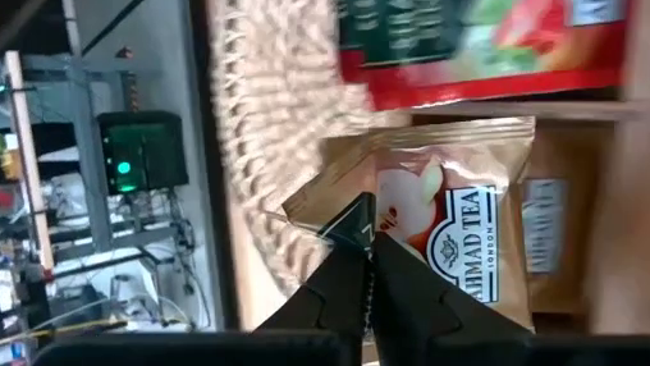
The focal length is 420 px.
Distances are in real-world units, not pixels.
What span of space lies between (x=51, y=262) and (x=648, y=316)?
2.692 meters

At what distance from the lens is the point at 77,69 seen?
8.046ft

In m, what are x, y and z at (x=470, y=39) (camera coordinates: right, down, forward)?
(0.037, -0.037, 0.105)

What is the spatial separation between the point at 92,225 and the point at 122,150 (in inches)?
19.70

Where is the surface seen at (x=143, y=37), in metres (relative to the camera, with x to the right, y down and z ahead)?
(-1.187, -0.953, 2.715)

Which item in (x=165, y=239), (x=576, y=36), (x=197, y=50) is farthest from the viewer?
(x=165, y=239)

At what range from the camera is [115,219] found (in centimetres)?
261.6

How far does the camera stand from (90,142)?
7.410 ft

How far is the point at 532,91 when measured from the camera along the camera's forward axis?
0.107 meters

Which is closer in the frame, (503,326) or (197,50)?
(503,326)

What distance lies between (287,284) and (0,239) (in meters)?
3.041

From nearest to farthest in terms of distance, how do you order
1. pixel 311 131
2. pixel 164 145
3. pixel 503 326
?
pixel 503 326, pixel 311 131, pixel 164 145

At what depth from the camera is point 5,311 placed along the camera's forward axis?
8.040 feet

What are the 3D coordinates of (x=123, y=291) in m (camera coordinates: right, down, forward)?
(-1.537, 0.824, 3.166)

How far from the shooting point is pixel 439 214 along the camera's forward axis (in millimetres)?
109

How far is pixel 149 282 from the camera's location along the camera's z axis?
2961 millimetres

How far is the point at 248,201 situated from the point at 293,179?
0.071 metres

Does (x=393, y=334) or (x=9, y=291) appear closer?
(x=393, y=334)

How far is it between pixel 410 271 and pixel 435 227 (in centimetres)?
3.1

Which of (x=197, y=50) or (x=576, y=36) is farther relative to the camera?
(x=197, y=50)

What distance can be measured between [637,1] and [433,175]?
5.9 centimetres

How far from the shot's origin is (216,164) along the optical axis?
0.371m

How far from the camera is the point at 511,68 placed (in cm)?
10.6
